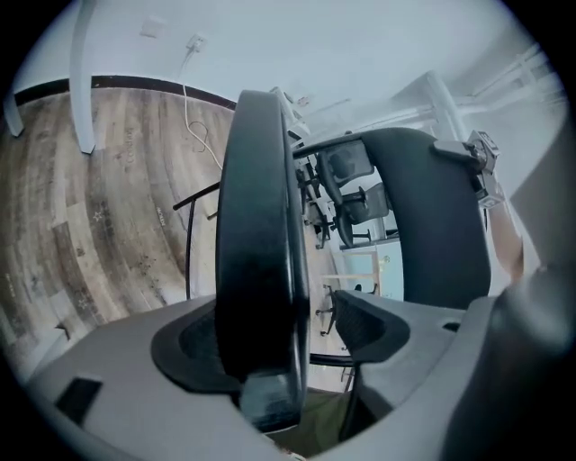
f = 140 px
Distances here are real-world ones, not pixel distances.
point [333, 236] → point [396, 239] length	3.8 feet.
Euclidean point [383, 233]–point [204, 241]	8.7 feet.
point [206, 275] / point [388, 290] distance	11.0 feet.
camera distance point [383, 233] minus point [319, 323]	2.1 feet.
depth offset point [388, 290] relative to point [396, 239]	1.2 feet.
depth at point [206, 275]	2.0 feet.
point [204, 241] observed depth	2.1 feet.
